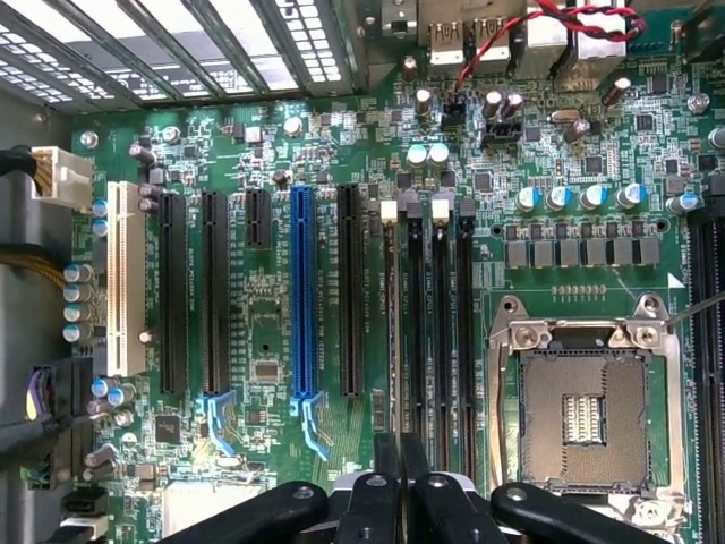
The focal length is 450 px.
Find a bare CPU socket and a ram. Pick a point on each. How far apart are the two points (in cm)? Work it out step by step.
Bare CPU socket: pixel (582, 414), depth ~ 18.4 cm
Ram: pixel (392, 328), depth ~ 19.1 cm
Offset across the image ~ 8.6 cm
Depth offset = 19.1 - 18.4 = 0.7 cm
Distance = sqrt(offset across the image**2 + depth offset**2) = sqrt(8.6**2 + 0.7**2) = 8.6 cm
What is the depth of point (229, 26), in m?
0.15
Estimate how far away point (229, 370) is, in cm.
20.3
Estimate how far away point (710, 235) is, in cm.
17.7
